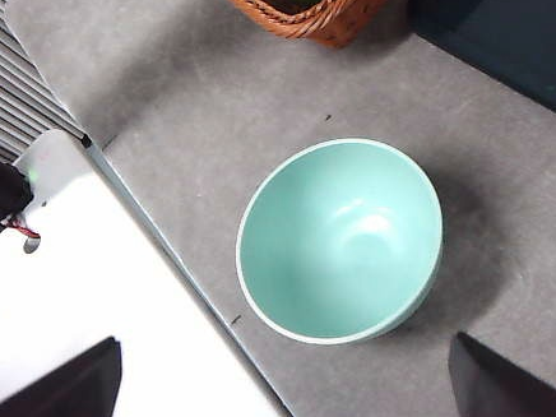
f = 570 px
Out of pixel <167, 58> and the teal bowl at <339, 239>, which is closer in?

the teal bowl at <339, 239>

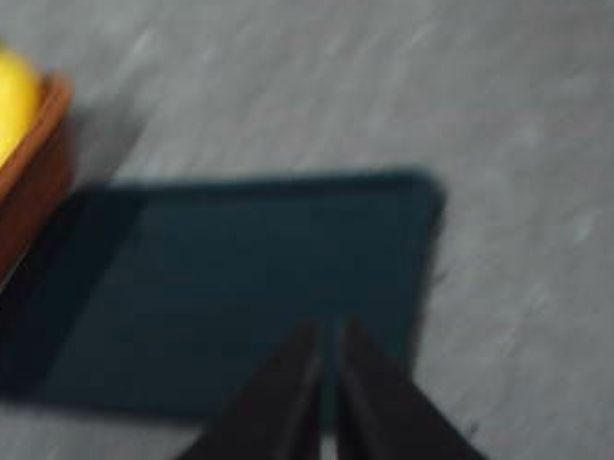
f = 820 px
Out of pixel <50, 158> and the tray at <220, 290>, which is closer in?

the tray at <220, 290>

